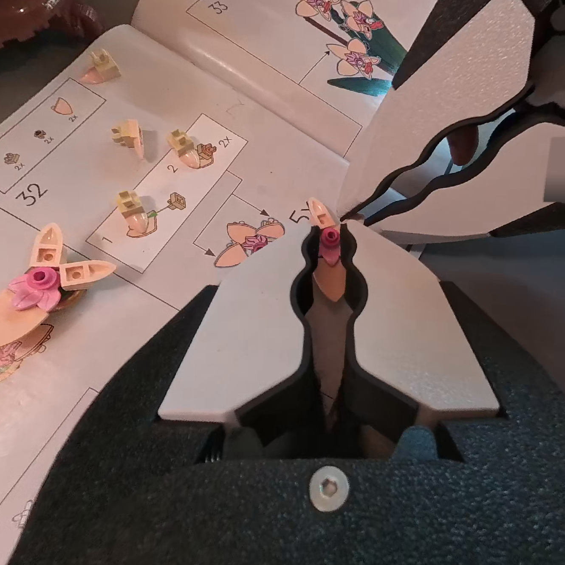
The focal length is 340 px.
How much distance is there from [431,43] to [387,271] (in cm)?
7.3

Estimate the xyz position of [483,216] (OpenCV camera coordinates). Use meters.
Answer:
(0.073, -0.024, 0.112)

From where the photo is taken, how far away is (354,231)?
115mm

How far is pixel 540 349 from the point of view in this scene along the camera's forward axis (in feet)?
0.505

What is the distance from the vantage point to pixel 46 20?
14.0 centimetres

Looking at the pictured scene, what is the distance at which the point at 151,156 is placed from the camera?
153mm

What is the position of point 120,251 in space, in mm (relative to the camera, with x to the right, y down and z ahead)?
(-62, -14, 144)

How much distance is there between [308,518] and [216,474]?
0.015m

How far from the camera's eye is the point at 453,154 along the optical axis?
0.478ft

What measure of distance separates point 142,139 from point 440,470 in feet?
0.529

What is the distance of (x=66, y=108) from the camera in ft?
0.502

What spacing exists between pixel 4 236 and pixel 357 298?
0.131 metres

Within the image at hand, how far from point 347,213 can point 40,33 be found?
15.9cm

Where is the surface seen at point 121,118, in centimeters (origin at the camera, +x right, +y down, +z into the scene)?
(-6.9, -7.3, 15.5)

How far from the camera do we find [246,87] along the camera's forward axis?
16.3 centimetres

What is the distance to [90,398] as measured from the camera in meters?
0.132

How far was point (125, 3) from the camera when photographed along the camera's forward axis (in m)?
0.169

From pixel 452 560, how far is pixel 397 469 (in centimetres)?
1.2
